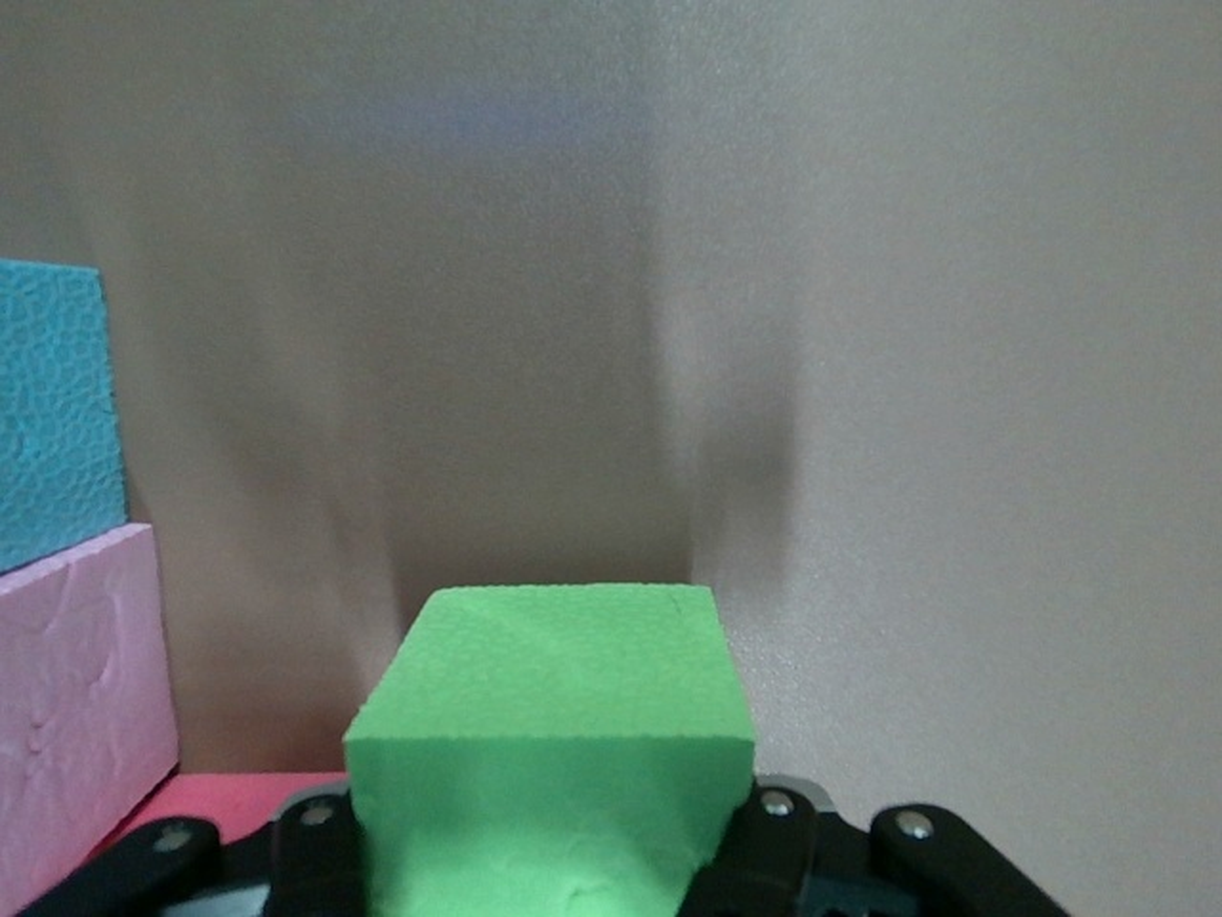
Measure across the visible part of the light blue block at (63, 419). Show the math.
Real span ≈ 6.0 cm
Edges: (63, 266), (63, 549)
Apparent span = 549 - 266 = 283 px
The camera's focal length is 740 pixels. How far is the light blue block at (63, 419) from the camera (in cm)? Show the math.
Depth = focal length × real span / apparent span = 740 × 6.0 / 283 = 15.7 cm
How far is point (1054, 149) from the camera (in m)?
0.16
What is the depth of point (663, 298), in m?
0.17
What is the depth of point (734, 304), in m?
0.17
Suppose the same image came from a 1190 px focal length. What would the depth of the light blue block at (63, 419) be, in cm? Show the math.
Depth = focal length × real span / apparent span = 1190 × 6.0 / 283 = 25.2 cm
